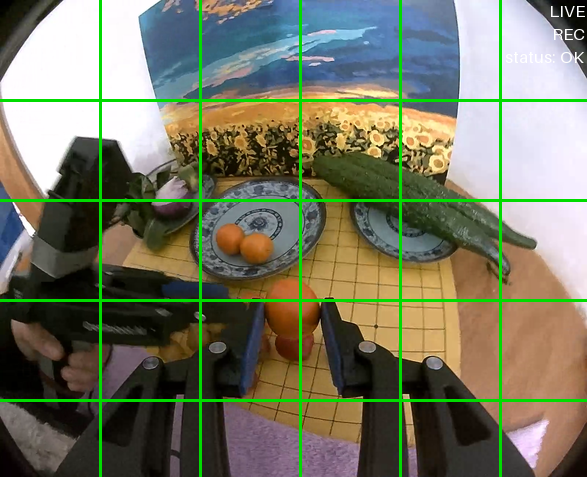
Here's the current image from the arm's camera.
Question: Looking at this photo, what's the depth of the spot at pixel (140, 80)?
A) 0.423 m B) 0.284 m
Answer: B

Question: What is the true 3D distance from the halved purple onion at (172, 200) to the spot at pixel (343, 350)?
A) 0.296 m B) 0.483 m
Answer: A

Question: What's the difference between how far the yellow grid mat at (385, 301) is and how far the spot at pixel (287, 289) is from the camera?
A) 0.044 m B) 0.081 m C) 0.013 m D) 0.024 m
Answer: B

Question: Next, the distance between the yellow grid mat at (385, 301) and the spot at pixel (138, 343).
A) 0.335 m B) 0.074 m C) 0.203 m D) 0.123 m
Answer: C

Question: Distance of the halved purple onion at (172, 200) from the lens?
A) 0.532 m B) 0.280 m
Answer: B

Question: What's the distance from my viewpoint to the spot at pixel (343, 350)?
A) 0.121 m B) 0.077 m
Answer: B

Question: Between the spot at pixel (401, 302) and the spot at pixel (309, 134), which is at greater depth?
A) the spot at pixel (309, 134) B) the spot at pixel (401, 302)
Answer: A

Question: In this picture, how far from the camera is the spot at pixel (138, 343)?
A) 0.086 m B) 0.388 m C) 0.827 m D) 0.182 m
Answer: A

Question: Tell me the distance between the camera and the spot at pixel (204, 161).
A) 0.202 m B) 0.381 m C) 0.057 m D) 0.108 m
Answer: B

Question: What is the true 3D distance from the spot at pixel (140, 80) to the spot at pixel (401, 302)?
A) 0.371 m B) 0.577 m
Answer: B

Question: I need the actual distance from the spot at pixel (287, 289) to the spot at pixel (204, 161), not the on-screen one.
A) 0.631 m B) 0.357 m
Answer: B

